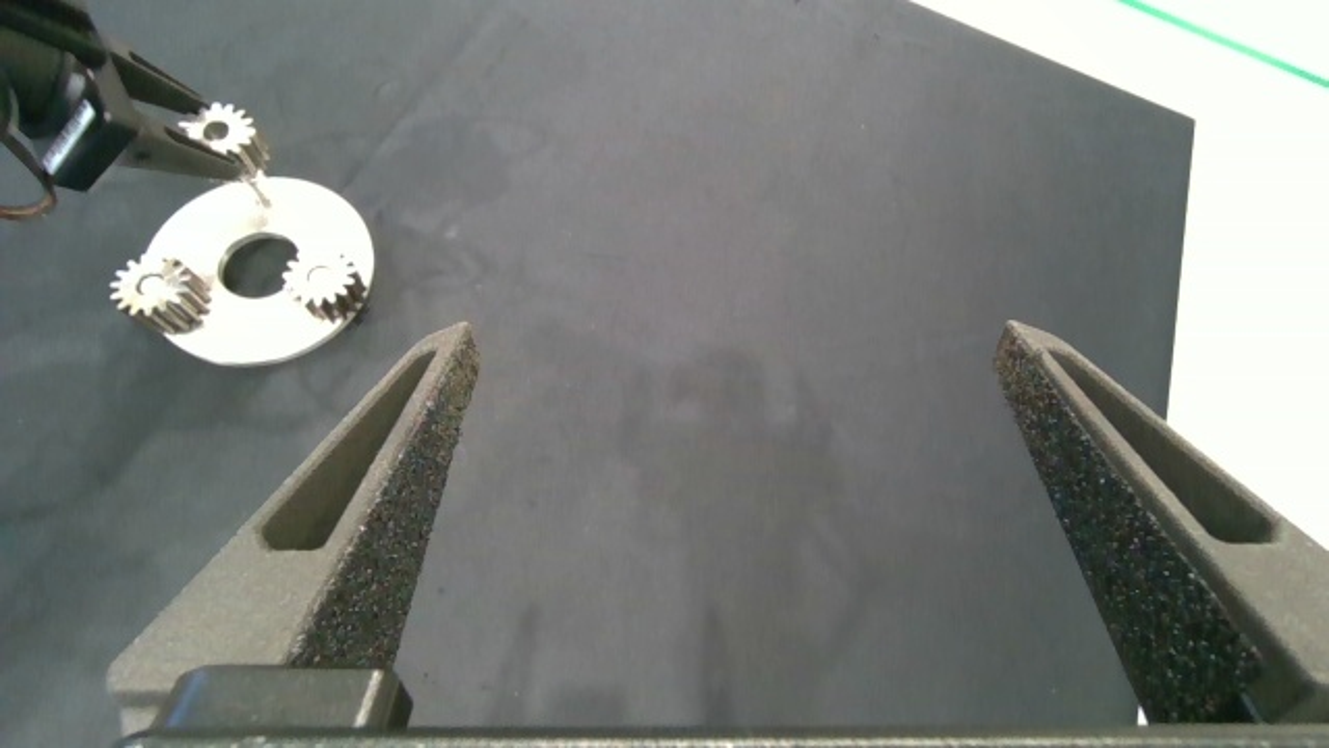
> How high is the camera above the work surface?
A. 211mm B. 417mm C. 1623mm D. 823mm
B.
